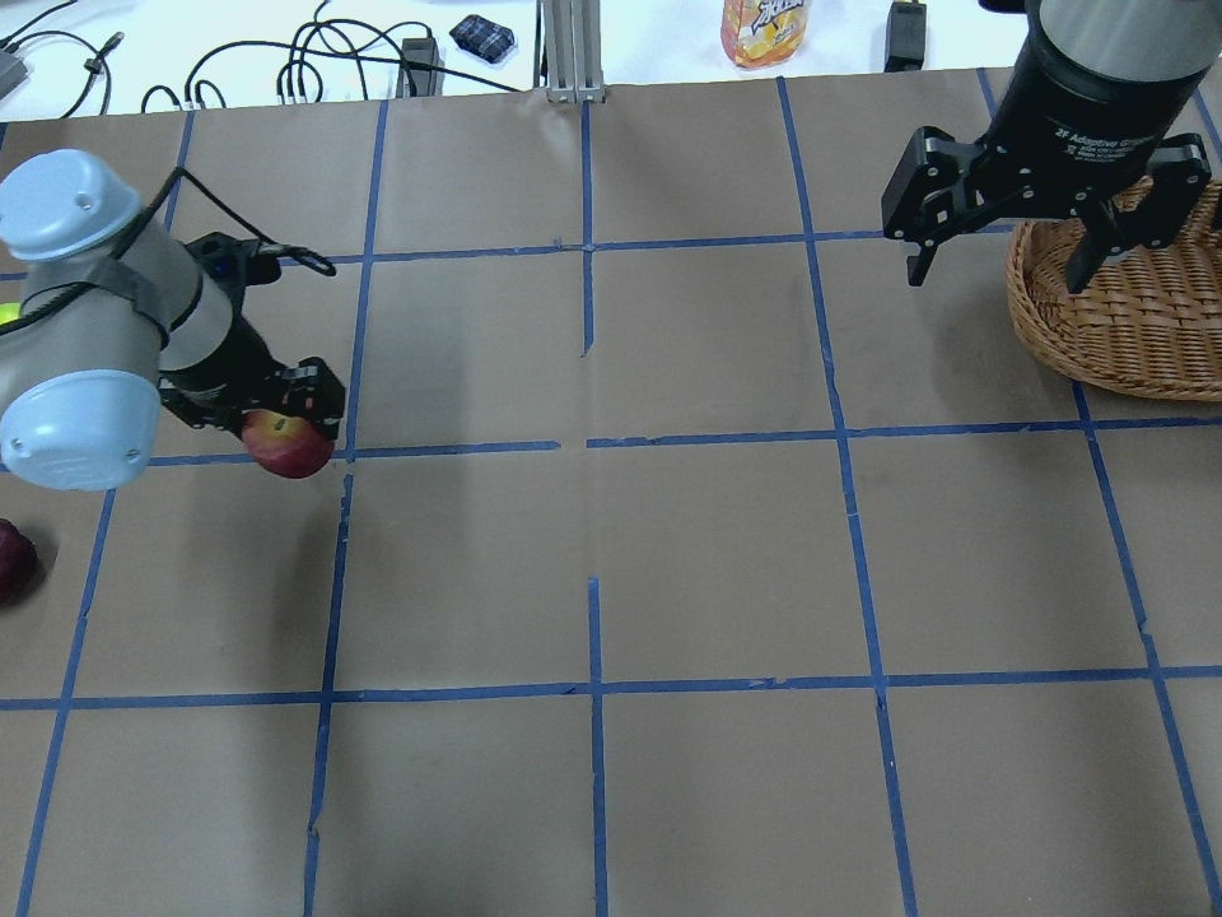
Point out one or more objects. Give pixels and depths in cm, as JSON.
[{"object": "dark blue pouch", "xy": [490, 41], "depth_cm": 120.4}, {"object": "orange juice bottle", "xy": [756, 35], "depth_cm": 113.8}, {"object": "aluminium frame post", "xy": [572, 28], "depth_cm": 97.2}, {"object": "black power adapter", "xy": [421, 68], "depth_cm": 118.4}, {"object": "black adapter", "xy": [905, 24], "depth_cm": 116.6}, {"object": "black cable bundle", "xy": [409, 46], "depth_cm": 121.1}]
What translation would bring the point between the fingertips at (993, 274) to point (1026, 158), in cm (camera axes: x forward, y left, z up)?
-11.5, 3.9, 3.2
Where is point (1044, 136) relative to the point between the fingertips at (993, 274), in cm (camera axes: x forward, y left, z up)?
-13.0, 3.8, 3.7
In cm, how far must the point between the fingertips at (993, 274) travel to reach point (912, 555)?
35.2
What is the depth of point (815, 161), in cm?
101.0
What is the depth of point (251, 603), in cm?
83.4
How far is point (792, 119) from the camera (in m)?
1.039
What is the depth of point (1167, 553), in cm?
80.5
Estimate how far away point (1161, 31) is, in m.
0.350
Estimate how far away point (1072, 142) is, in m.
0.403
